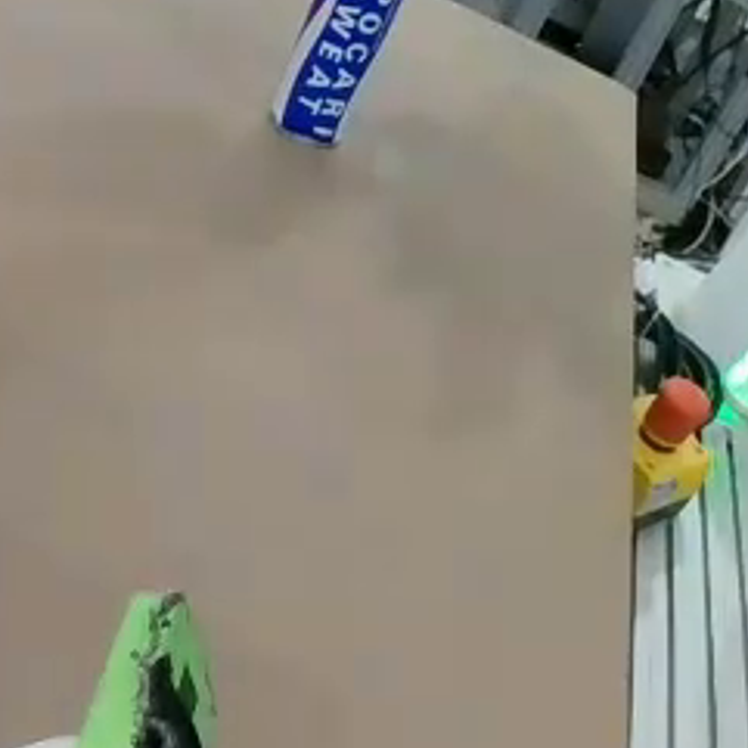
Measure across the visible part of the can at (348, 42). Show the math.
Physical size ≈ 5.0 cm
Edge pixels: (305, 24), (377, 55)
Apparent size = √((377 - 305)² + (55 - 24)²) = 78 px
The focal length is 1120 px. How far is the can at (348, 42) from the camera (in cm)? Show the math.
Depth = focal length · physical size / apparent size = 1120 · 5.0 / 78 = 71.8 cm
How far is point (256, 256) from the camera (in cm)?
61.0
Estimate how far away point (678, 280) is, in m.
1.052
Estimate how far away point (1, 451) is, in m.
0.433
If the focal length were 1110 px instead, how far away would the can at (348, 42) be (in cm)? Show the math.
Depth = focal length · physical size / apparent size = 1110 · 5.0 / 78 = 71.2 cm
